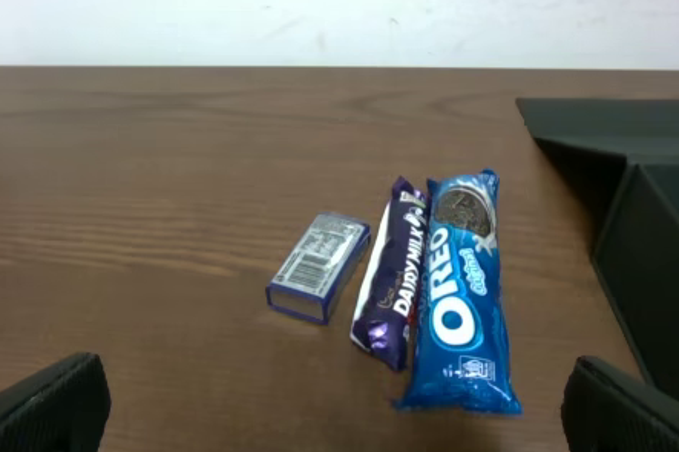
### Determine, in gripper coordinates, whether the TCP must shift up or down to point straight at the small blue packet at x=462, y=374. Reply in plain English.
To aim directly at the small blue packet at x=462, y=374, the end effector must shift, in its own frame, down.

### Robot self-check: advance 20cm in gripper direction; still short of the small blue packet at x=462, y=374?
no

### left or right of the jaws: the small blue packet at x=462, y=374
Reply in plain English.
To reach the small blue packet at x=462, y=374, the hand has to go right.

